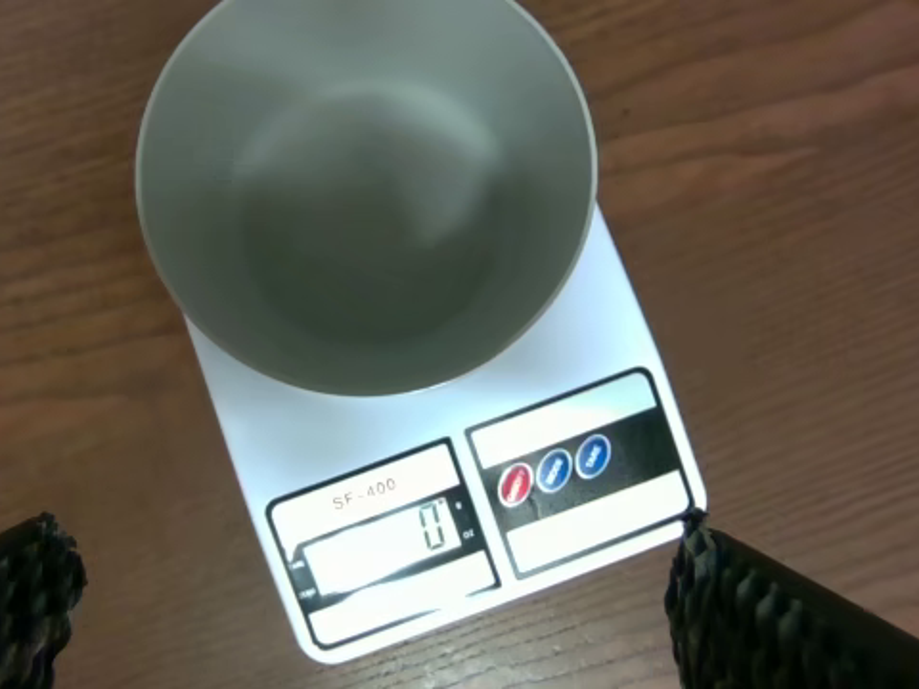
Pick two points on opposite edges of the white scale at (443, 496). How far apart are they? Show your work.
Real size ≈ 15.2 cm
Opposite edges: (245, 501), (661, 362)
Size in the image = sqrt((661 - 245)^2 + (501 - 362)^2) = 439 px
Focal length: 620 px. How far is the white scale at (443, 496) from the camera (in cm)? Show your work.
Depth = focal length * real size / size in the image = 620 * 15.2 / 439 = 21.5 cm
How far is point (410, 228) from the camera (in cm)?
20.5
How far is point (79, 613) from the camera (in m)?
0.230
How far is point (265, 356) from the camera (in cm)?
16.2
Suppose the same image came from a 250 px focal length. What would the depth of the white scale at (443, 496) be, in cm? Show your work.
Depth = focal length * real size / size in the image = 250 * 15.2 / 439 = 8.7 cm
